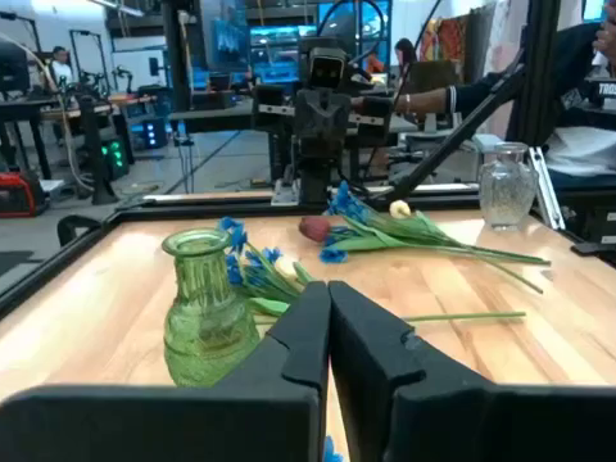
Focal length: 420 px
Input: pixel (x=271, y=361) further from lens than pixel (x=322, y=276)
Output: No
Input: How much distance separates the camera from pixel (x=584, y=112)? A rough figure will do.
Output: Roughly 85 cm
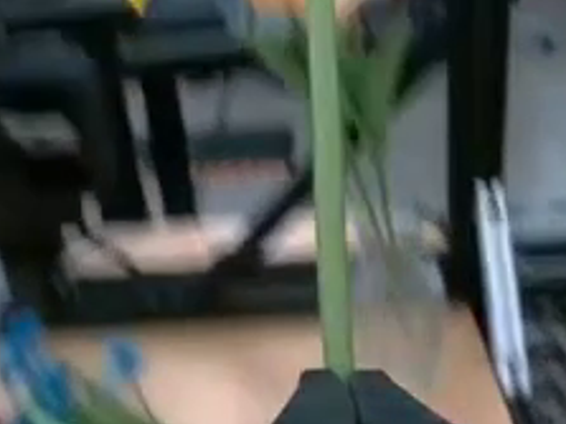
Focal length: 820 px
Input: pixel (x=521, y=153) further from lens than pixel (x=49, y=384)
Output: Yes
Input: How much distance separates the camera from pixel (x=552, y=36)? A rough figure will do.
Output: Roughly 402 cm
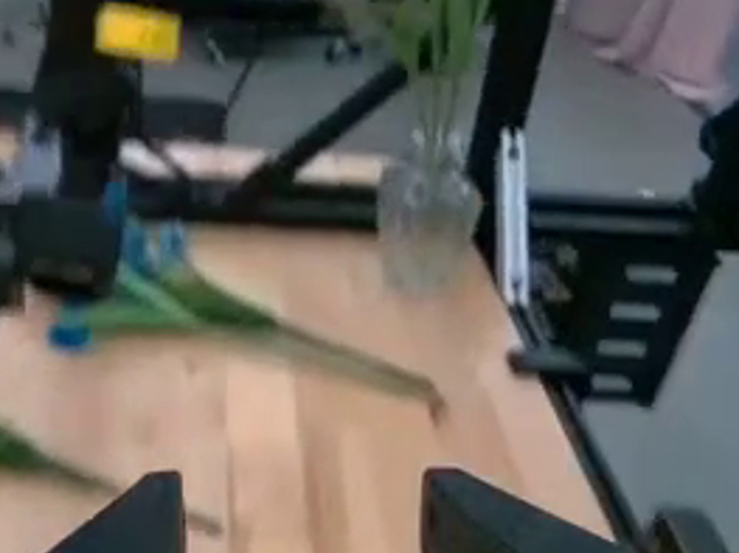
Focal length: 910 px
Input: pixel (x=417, y=408) further from lens than pixel (x=259, y=183)
Output: No
Input: How much distance separates the camera from pixel (x=720, y=400)? A rough figure will do.
Output: Roughly 228 cm
